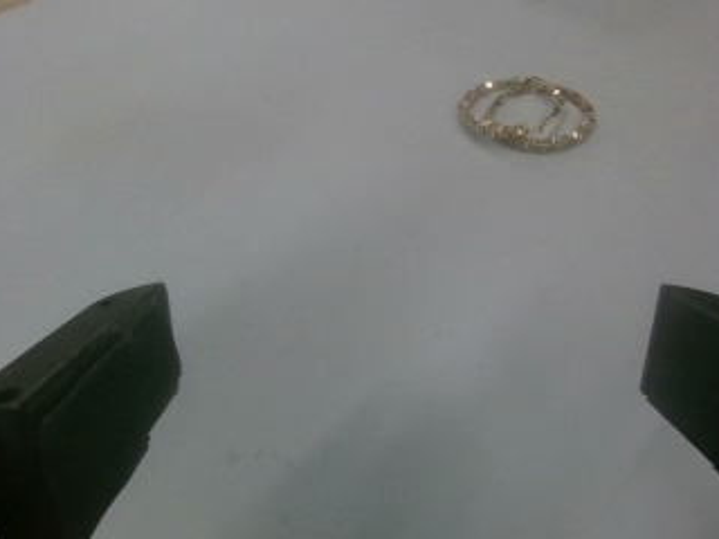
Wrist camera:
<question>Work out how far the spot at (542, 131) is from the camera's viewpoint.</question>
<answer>About 20.0 centimetres from the camera.</answer>
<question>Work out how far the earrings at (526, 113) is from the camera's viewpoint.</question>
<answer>About 20.7 centimetres from the camera.</answer>
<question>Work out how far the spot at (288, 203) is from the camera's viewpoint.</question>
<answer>About 19.5 centimetres from the camera.</answer>
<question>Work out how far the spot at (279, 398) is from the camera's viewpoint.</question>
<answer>About 14.8 centimetres from the camera.</answer>
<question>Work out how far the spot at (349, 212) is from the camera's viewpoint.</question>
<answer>About 18.8 centimetres from the camera.</answer>
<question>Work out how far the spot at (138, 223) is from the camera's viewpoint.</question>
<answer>About 20.0 centimetres from the camera.</answer>
